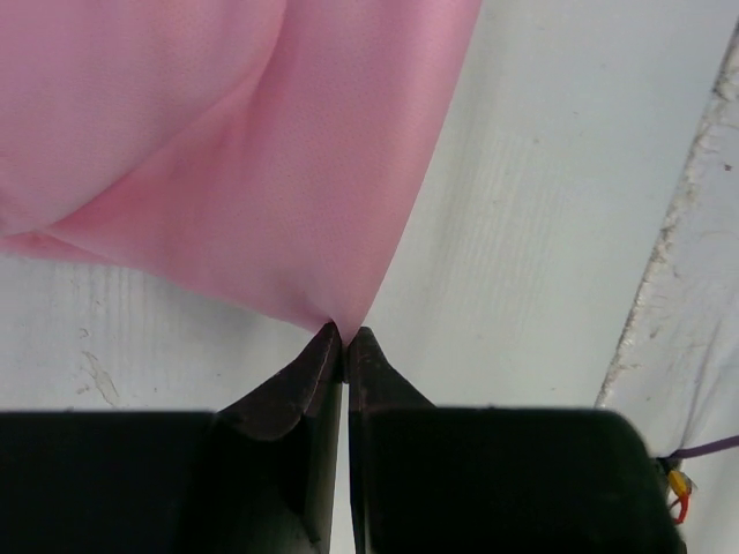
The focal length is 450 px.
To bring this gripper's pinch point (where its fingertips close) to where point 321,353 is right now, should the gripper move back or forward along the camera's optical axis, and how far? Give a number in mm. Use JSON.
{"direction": "back", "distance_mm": 33}

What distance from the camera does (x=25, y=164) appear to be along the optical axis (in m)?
0.14

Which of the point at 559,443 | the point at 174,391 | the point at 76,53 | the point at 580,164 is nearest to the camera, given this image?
the point at 559,443

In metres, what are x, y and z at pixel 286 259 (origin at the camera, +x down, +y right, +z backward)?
(-0.008, -0.026, -0.152)

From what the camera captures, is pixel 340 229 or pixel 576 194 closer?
pixel 340 229

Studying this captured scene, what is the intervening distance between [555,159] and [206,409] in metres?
0.20

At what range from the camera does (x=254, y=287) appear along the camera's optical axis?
160mm

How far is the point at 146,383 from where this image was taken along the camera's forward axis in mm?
190

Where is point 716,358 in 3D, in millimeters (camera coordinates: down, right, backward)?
(55, 258, -327)

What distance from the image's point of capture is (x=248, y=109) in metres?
0.16

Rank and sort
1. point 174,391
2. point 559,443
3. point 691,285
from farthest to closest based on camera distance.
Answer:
1. point 691,285
2. point 174,391
3. point 559,443

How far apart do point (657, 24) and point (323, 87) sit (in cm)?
18.1

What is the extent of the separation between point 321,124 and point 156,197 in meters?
0.06

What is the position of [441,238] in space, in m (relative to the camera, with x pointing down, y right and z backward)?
(-0.022, 0.037, -0.216)

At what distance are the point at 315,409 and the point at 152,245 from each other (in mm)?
110

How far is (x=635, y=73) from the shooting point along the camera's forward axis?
222 millimetres

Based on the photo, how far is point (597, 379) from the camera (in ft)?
0.95

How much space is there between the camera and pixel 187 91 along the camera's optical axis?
0.15m

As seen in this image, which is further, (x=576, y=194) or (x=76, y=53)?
(x=576, y=194)

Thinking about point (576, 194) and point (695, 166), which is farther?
point (695, 166)

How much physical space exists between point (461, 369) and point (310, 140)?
0.15 metres

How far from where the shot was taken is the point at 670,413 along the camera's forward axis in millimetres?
330

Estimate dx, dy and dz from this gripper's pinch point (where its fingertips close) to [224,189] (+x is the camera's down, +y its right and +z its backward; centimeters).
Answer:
(-5.0, -4.3, -0.7)

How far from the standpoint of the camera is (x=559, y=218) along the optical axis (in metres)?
0.23

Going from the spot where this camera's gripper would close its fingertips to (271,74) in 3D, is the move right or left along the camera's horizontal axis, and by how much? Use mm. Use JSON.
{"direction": "left", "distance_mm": 26}

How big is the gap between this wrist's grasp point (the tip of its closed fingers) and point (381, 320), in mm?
71

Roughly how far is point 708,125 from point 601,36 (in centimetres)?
9.5
